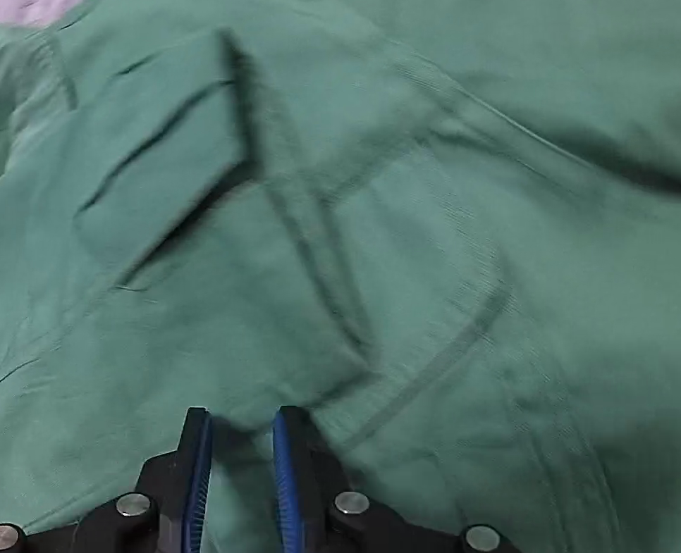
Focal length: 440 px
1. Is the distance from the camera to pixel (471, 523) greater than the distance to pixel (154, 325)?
No
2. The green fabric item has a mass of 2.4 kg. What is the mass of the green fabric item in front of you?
The green fabric item has a mass of 2.4 kg.
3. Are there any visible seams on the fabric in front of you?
Yes, there are.
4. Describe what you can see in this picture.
A green garment or cloth with seams and a pocket-like flap fills the view, with my black gripper fingers with blue pads at the bottom and a bit of light purple in the top left corner.
